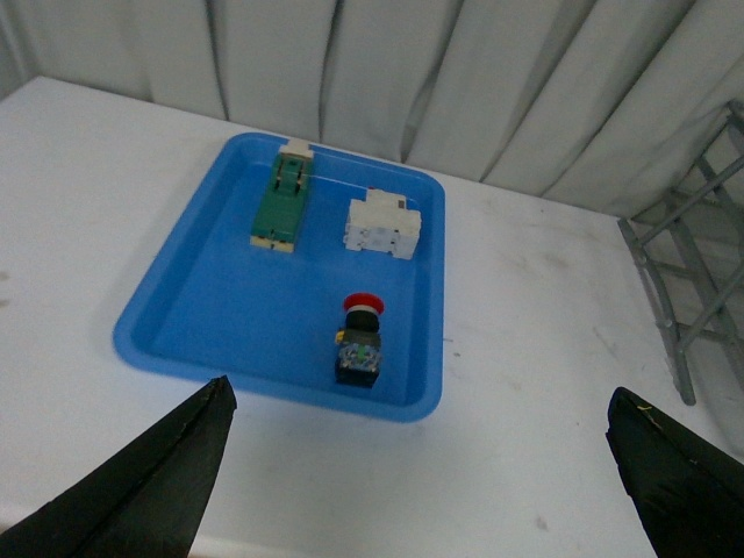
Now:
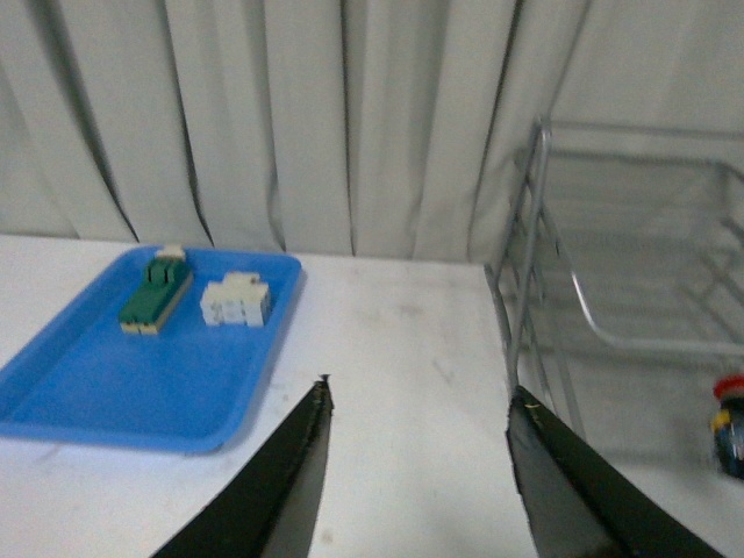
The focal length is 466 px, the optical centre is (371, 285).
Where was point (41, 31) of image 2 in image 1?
out of view
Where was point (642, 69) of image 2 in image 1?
out of view
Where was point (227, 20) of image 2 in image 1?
out of view
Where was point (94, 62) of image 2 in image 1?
out of view
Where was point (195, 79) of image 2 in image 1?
out of view
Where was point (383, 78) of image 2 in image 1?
out of view
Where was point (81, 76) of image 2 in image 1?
out of view
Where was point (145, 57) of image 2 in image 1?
out of view
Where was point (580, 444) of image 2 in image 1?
on the gripper
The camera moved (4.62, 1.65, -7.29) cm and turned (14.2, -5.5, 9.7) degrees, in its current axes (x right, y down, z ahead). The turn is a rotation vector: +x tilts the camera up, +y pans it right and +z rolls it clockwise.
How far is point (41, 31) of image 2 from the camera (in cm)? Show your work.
Match in image 1: out of view, so can't triangulate
Estimated depth ~ 54.5 cm
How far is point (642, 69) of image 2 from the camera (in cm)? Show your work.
Match in image 1: out of view, so can't triangulate
Estimated depth ~ 50.8 cm
